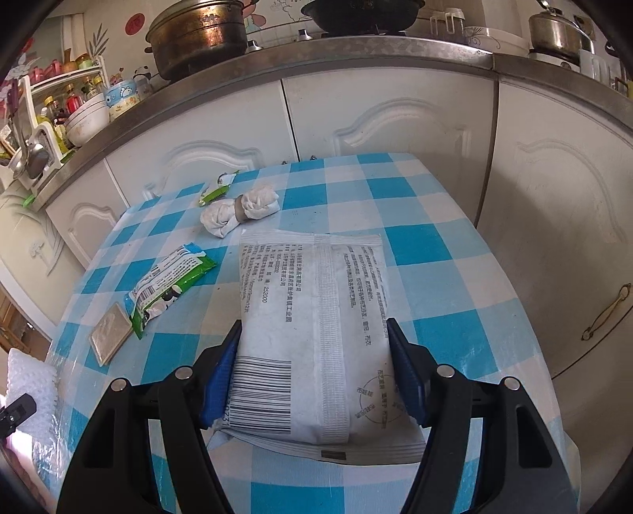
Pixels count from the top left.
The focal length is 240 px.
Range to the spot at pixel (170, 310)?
Estimated at 20.5 cm.

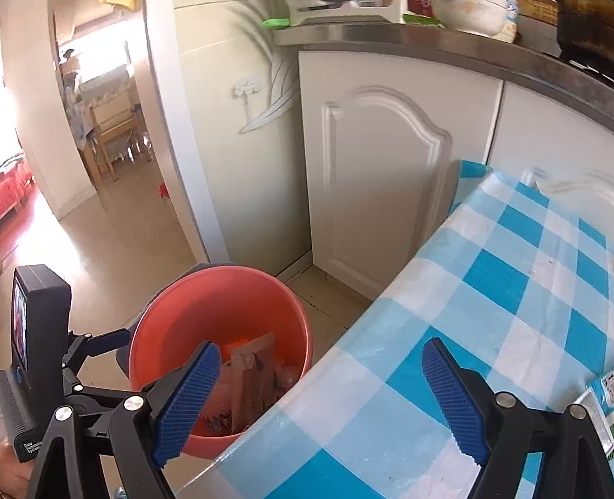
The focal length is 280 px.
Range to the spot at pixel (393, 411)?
Estimated at 14.3 cm.

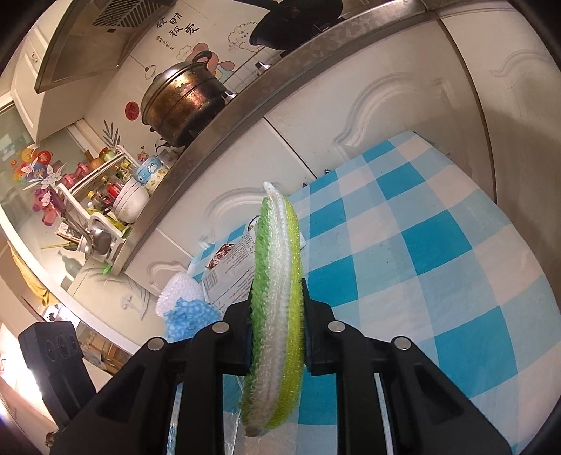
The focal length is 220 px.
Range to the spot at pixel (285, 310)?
Estimated at 8.1 cm.

